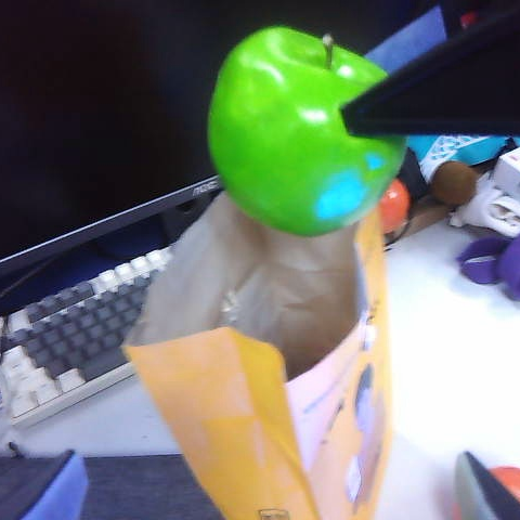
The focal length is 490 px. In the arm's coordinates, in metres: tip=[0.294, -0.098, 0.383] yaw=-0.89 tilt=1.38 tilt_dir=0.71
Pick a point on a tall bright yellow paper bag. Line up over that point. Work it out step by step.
Tall bright yellow paper bag: at (251, 433)
Spot straight below the gripper: below the image
Error right in the image ≈ -0.043 m
Error up in the image ≈ 0.089 m
Image right, in the arm's axes = (cos(yaw), sin(yaw)) = (cos(-0.89), sin(-0.89)) = (0.629, -0.777)
Image up, in the arm's axes = (-sin(yaw), cos(yaw)) = (0.777, 0.629)
Move = error right × image right + error up × image up = -0.043 × (0.629, -0.777) + 0.089 × (0.777, 0.629) = (0.042, 0.089) m
New position = tip + move = (0.294, -0.098) + (0.042, 0.089) = (0.336, -0.009) m
Distance to move = √(0.042² + 0.089²) = 0.098 m
Lined up already (within 0.02 m)? 0.098 ≥ 0.02, so no
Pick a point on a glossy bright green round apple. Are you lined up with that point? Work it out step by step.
Glossy bright green round apple: at (295, 130)
Spot straight below the gripper: below the image
Error right in the image ≈ 0.003 m
Error up in the image ≈ 0.113 m
Image right, in the arm's axes = (cos(yaw), sin(yaw)) = (cos(-0.89), sin(-0.89)) = (0.629, -0.777)
Image up, in the arm's axes = (-sin(yaw), cos(yaw)) = (0.777, 0.629)
Move = error right × image right + error up × image up = 0.003 × (0.629, -0.777) + 0.113 × (0.777, 0.629) = (0.090, 0.069) m
New position = tip + move = (0.294, -0.098) + (0.090, 0.069) = (0.384, -0.029) m
Distance to move = √(0.090² + 0.069²) = 0.113 m
Lined up (within 0.02 m)? 0.113 ≥ 0.02, so no
